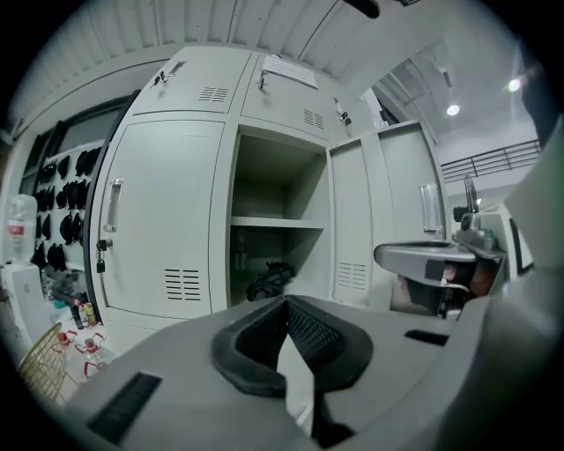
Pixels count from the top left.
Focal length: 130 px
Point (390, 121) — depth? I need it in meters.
Around 1.333 meters.
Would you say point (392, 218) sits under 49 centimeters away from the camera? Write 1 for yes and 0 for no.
1
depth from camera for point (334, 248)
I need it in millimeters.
Its depth is about 323 millimeters.
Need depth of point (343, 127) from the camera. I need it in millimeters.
It's about 378 millimeters away.
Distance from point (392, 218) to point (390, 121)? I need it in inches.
Looks like 91.6 inches.
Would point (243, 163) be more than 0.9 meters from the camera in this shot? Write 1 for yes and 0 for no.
0
